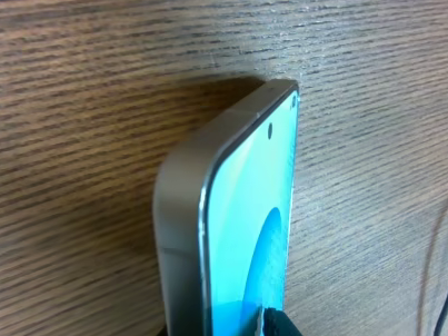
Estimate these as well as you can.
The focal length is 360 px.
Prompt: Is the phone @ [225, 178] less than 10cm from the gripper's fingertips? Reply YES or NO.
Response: YES

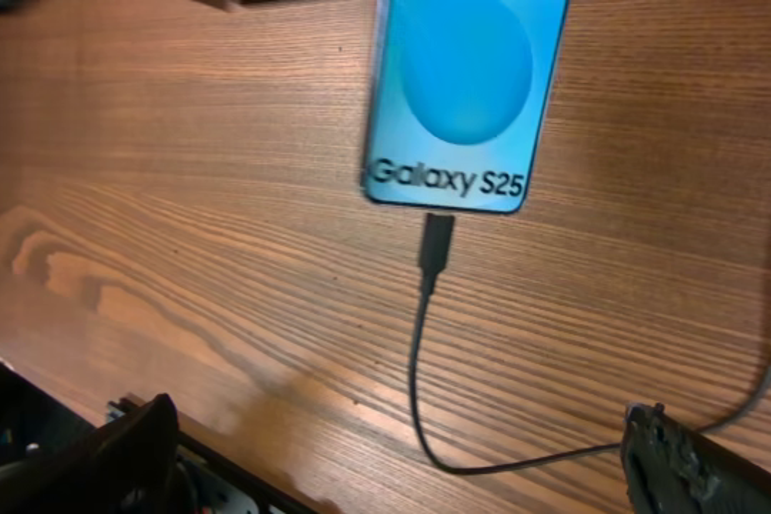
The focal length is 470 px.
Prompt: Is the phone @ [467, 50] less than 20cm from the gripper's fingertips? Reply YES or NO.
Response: YES

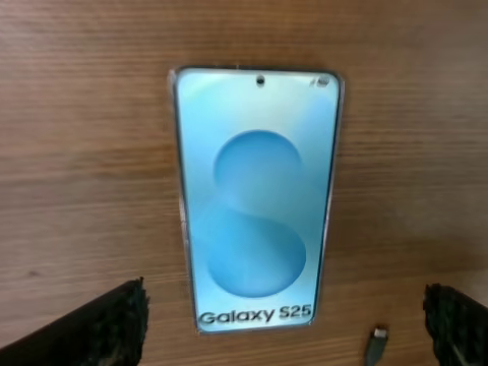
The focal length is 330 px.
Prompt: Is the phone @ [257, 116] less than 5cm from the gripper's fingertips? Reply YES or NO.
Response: NO

